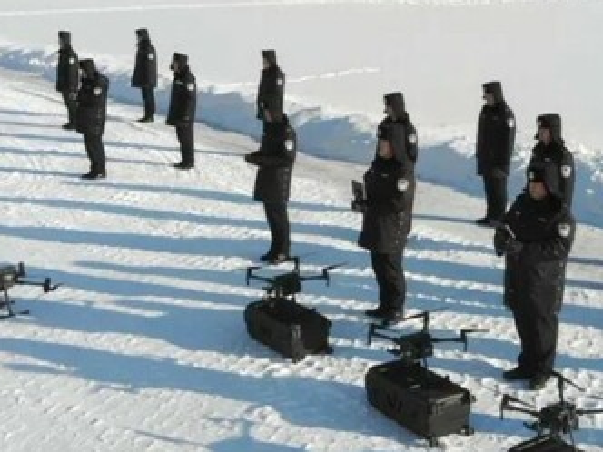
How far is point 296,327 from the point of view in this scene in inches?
253

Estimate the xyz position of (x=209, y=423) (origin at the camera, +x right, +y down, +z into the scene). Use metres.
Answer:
(-0.51, 1.11, 5.72)

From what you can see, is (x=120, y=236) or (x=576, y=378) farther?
(x=120, y=236)

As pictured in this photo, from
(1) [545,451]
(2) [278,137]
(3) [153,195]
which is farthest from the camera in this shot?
(3) [153,195]

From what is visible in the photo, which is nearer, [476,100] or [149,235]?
[149,235]

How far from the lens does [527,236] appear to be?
5.69 meters

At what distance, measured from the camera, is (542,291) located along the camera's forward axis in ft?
18.9

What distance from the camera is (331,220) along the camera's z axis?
991cm

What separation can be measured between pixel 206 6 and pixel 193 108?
26514mm

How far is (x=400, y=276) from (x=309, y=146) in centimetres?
654

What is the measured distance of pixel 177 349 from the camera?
268 inches

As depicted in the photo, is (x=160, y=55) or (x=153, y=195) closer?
(x=153, y=195)

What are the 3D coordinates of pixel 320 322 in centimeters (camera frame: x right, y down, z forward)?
(13, 64, 659)

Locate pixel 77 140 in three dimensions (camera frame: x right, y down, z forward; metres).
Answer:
(-3.10, -1.20, 14.11)

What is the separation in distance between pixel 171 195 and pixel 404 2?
102ft

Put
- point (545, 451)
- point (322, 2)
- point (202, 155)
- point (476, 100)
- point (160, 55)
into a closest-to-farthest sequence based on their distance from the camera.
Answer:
point (545, 451)
point (202, 155)
point (476, 100)
point (160, 55)
point (322, 2)

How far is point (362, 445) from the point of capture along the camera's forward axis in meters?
5.40

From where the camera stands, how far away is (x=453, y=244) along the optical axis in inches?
356

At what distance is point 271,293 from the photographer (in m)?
6.94

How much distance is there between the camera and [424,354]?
5851mm

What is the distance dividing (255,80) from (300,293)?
37.1 ft

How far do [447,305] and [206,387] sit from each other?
2.18 meters

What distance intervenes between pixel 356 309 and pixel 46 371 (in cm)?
224
